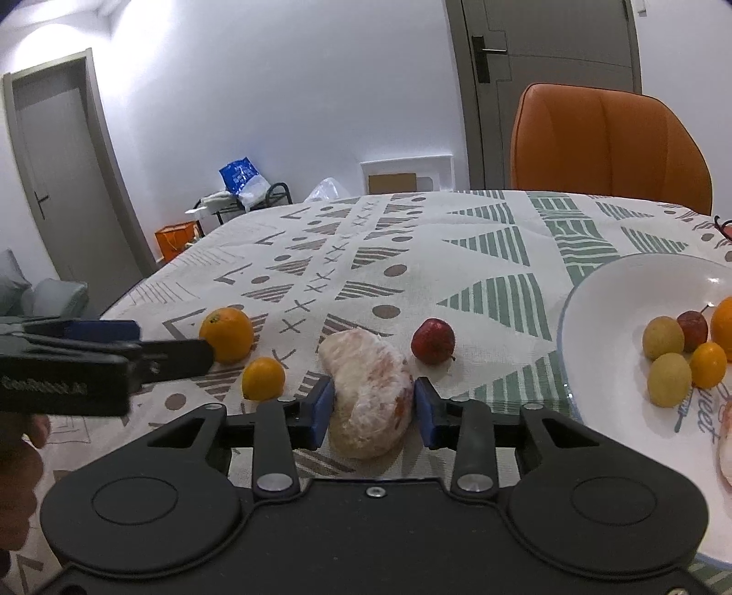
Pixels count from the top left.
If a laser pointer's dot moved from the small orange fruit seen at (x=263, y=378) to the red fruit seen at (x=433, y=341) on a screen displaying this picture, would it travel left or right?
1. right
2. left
1
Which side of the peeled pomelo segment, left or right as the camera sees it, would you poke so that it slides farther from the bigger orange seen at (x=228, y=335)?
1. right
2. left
2
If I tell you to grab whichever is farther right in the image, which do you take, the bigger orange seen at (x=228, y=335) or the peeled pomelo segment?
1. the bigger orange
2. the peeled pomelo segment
2
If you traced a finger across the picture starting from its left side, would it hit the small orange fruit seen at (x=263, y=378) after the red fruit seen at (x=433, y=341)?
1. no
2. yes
1
